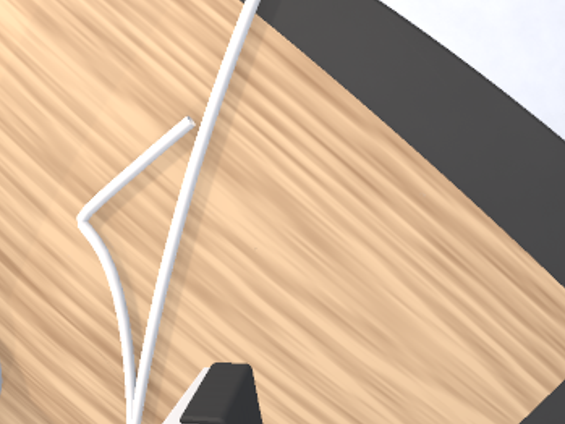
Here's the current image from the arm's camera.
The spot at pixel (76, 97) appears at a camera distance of 281 mm.
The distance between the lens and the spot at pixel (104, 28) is 273 mm.
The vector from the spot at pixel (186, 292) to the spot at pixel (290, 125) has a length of 98 mm.
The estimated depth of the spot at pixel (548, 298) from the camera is 260 mm.
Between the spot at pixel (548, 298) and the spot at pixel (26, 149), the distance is 282 mm.
